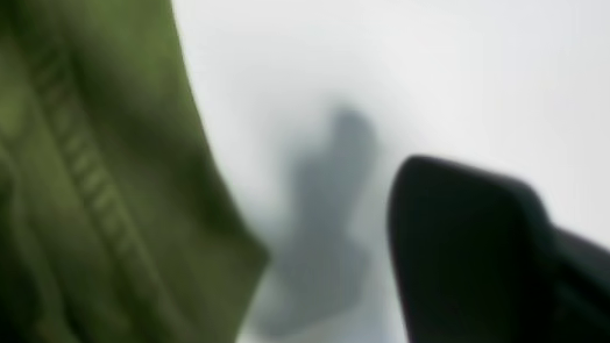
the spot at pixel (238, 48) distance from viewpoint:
5in
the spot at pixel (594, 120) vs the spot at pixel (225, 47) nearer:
the spot at pixel (225, 47)
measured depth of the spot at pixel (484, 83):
5in
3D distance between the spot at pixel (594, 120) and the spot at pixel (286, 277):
3in
